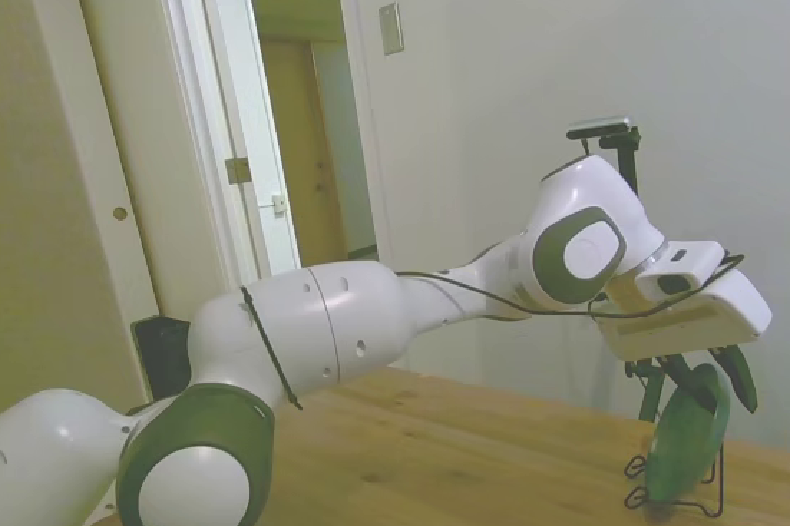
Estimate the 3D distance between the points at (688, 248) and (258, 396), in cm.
45.5
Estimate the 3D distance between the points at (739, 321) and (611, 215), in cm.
16.3
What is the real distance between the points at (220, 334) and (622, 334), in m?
0.477
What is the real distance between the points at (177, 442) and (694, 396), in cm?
57.7
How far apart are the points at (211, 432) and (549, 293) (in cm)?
33.3
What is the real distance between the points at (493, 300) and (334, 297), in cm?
23.8
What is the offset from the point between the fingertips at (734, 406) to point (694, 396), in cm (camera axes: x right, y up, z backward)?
-3.6, 0.8, -2.1
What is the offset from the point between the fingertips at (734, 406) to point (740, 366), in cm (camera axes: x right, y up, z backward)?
-1.9, 5.2, 4.4
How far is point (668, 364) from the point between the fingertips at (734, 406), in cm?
8.4
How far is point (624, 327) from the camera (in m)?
0.683
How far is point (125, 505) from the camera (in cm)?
36.6
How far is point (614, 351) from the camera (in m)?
0.717
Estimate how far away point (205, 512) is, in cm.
37.0
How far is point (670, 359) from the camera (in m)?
0.667
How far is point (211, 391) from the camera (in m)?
0.410
